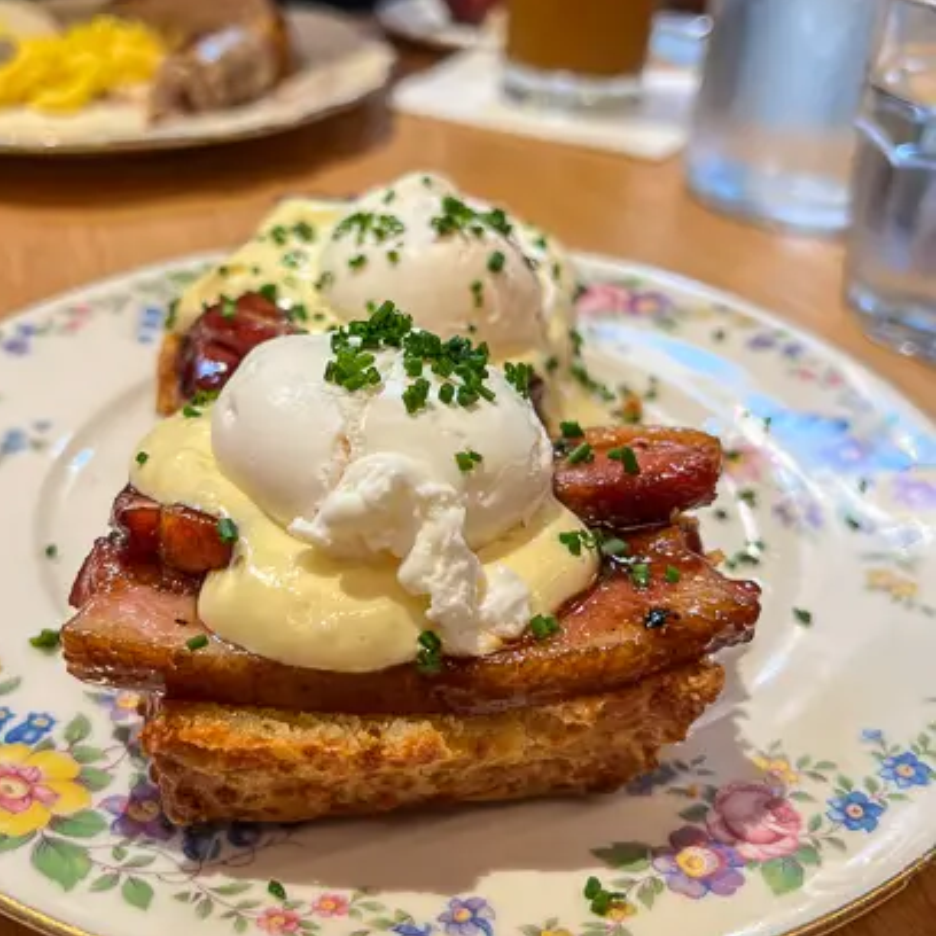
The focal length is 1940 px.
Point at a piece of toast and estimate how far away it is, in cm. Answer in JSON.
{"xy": [414, 753], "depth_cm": 36.0}
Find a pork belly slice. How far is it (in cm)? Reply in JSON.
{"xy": [505, 677], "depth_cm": 36.3}
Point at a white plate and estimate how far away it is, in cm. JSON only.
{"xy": [434, 21], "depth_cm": 80.4}
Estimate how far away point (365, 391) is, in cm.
37.4
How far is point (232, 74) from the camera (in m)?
0.641
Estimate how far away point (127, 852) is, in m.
0.354
